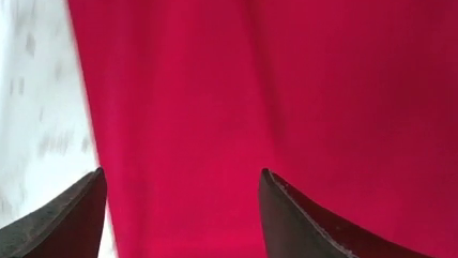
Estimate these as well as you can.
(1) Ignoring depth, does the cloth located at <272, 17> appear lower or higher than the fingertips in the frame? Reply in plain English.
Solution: In the frame, the cloth located at <272, 17> appears higher than the fingertips.
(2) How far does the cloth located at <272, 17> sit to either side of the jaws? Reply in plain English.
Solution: 4.6 centimetres right to line up with the cloth located at <272, 17>.
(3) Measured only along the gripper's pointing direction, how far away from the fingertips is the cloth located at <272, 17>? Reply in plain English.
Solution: It's 9.6 centimetres.
